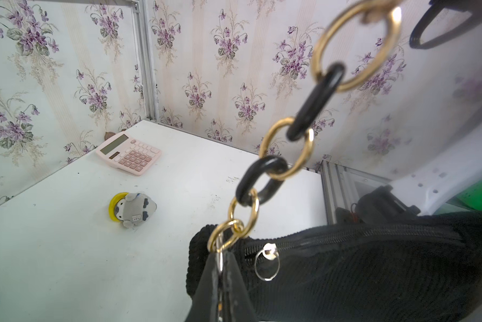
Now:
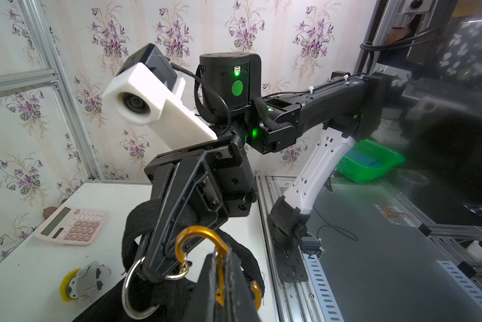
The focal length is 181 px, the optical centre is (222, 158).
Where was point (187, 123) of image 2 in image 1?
moved
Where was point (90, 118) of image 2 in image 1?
[160, 53]
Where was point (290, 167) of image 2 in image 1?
[374, 162]
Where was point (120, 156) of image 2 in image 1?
[179, 102]
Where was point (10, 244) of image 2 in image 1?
[75, 154]
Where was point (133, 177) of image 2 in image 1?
[187, 127]
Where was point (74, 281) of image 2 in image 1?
[122, 202]
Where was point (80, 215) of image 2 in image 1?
[136, 146]
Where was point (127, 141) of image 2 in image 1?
[190, 86]
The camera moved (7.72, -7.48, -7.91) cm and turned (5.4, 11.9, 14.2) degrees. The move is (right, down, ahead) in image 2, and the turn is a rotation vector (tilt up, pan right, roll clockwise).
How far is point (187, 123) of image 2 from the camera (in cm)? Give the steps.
Match in image 1: it moved, so can't triangulate
Depth ~ 15.1 cm
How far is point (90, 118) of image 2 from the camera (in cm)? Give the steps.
Match in image 1: (160, 53)
Lens distortion: small, but non-square pixels can throw off triangulation
Depth ~ 72.3 cm
